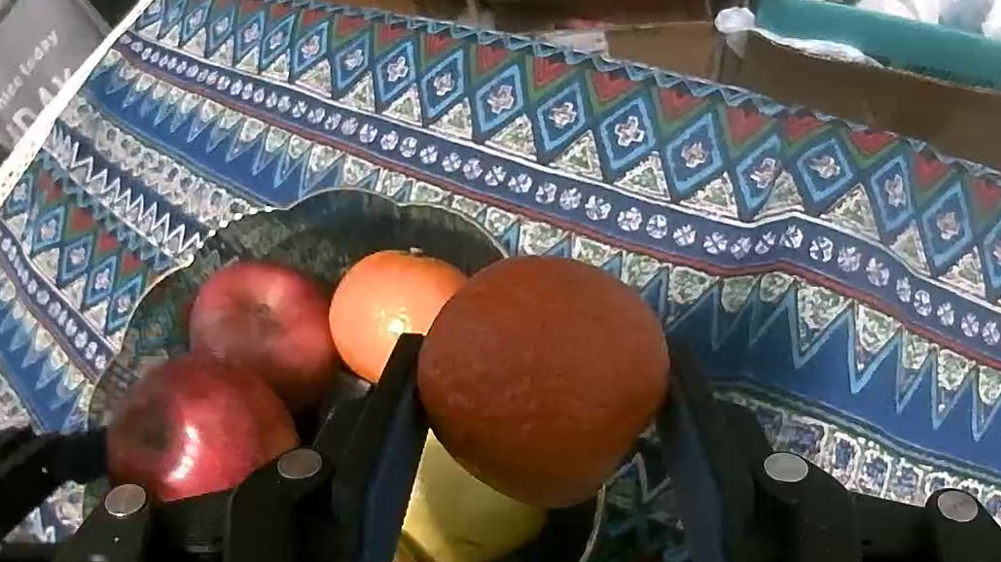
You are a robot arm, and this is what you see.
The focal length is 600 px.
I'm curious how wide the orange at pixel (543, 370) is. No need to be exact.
4 centimetres
